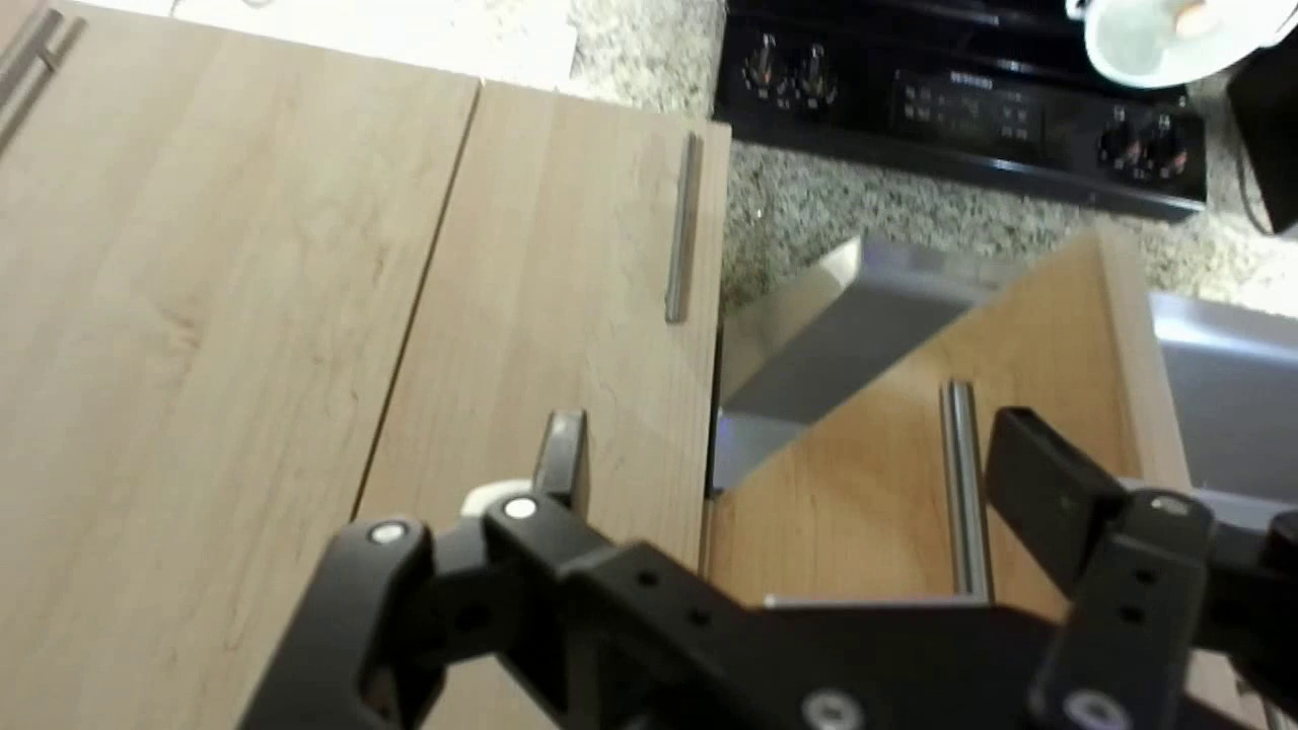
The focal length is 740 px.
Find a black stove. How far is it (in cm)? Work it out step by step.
Pixel: (935, 87)
Opposite edges: (724, 36), (1203, 129)
Size in pixels = √((1203 − 724)² + (129 − 36)²) = 488 px
True size ≈ 75.3 cm
Depth = focal length × true size / size in pixels = 740 × 75.3 / 488 = 114.2 cm
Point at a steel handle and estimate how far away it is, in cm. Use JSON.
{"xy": [692, 138], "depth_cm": 74.3}
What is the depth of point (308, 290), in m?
0.604
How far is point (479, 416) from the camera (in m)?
0.577
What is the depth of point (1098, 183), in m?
1.114
